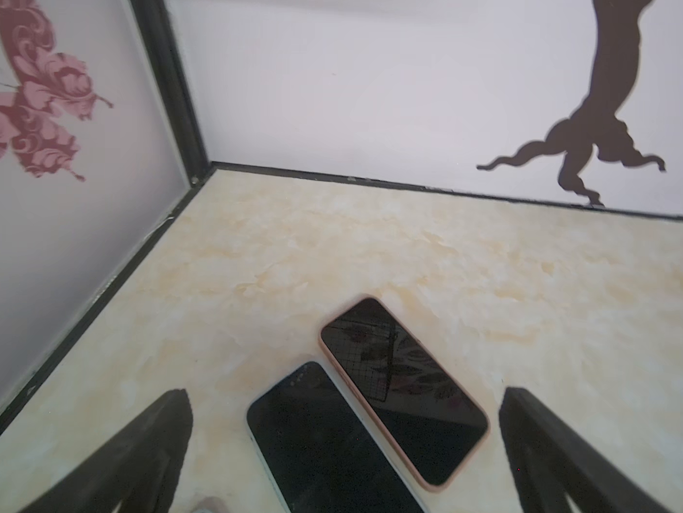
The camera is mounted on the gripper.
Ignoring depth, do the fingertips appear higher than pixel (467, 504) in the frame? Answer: Yes.
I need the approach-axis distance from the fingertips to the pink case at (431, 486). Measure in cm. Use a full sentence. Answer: Ignoring sideways offset, the pink case at (431, 486) is ahead of the fingertips along the gripper's axis by 6.3 centimetres.
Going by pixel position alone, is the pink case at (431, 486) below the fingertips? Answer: Yes.
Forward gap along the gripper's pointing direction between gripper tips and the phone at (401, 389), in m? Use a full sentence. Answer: Measured along the approach axis, the fingertips are short of the phone at (401, 389) by 0.121 metres.
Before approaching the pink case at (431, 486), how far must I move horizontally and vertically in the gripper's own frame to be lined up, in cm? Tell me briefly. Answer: It's 6.2 centimetres right and 16.6 centimetres down.
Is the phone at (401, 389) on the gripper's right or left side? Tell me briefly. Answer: The phone at (401, 389) lies to the gripper's right.
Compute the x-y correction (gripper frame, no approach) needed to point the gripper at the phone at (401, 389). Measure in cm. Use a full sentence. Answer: It's 5.0 centimetres right and 14.8 centimetres down in the gripper's frame.
